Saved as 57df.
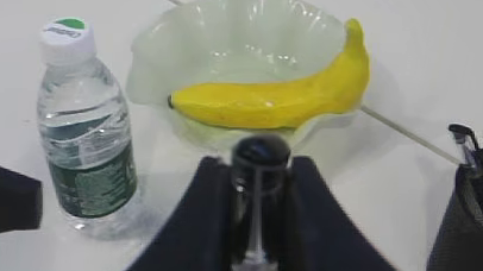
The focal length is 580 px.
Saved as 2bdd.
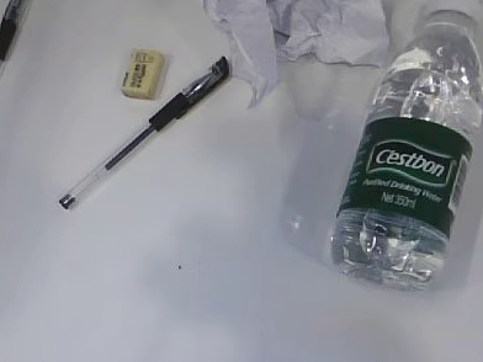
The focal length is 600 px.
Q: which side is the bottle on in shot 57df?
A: left
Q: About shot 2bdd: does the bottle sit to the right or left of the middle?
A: right
